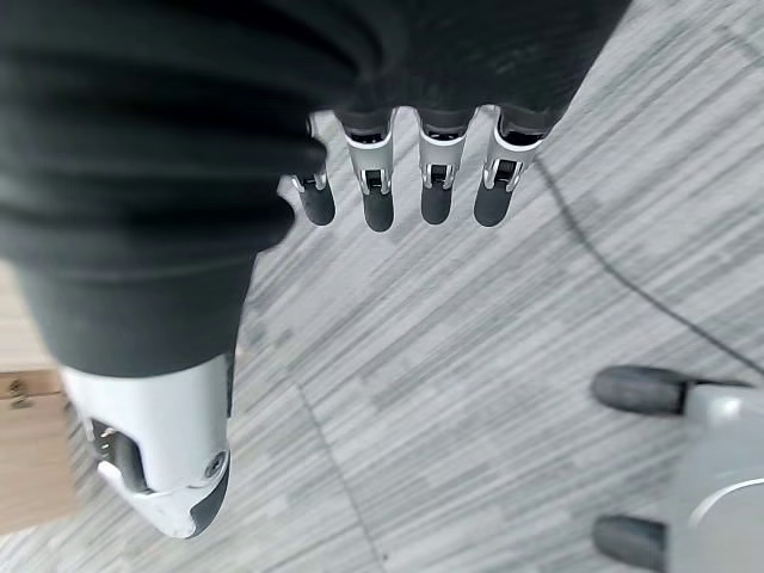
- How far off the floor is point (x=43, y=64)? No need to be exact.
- 66 centimeters
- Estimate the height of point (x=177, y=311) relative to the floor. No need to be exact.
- 63 centimeters
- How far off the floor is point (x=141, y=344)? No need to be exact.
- 63 centimeters
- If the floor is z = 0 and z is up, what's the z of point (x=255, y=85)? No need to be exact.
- 63 centimeters
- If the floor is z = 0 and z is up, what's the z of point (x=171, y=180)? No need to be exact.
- 64 centimeters
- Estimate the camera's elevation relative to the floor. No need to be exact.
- 67 centimeters
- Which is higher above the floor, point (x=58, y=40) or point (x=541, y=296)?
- Point (x=58, y=40)
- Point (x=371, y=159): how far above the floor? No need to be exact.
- 54 centimeters
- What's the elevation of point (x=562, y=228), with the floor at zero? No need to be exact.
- 0 centimeters
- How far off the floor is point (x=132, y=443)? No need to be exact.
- 61 centimeters
